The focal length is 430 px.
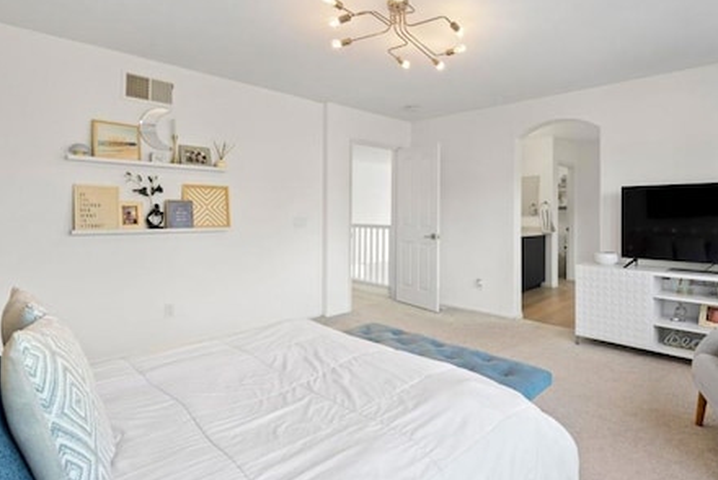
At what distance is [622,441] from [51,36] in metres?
4.42

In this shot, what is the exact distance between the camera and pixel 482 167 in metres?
4.83

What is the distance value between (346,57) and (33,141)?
224cm

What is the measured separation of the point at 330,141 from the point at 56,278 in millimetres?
2657

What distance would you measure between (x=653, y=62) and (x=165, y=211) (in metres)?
4.18

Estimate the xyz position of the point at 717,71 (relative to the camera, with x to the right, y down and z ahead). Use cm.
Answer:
(292, -137, 304)

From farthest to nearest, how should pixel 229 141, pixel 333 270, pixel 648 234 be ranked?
pixel 333 270 → pixel 229 141 → pixel 648 234

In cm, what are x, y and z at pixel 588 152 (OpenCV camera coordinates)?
(387, -147, 663)

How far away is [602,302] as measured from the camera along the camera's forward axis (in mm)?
3524

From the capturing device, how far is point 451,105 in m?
4.65

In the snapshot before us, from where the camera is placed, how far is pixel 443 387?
4.82 feet

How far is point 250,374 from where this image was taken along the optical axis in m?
1.72

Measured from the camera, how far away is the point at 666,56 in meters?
2.93

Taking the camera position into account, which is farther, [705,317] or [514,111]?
[514,111]

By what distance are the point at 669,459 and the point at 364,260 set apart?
5.46m

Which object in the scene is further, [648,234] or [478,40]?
[648,234]

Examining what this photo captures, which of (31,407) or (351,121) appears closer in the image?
(31,407)

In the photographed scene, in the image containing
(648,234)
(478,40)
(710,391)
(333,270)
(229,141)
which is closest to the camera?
(710,391)

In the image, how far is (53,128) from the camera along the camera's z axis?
10.6ft

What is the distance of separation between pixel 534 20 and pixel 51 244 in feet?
11.8

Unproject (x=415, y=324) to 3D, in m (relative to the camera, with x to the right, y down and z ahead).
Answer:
(0.63, 0.87, 4.53)

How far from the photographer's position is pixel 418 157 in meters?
5.13

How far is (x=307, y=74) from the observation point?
12.3 feet
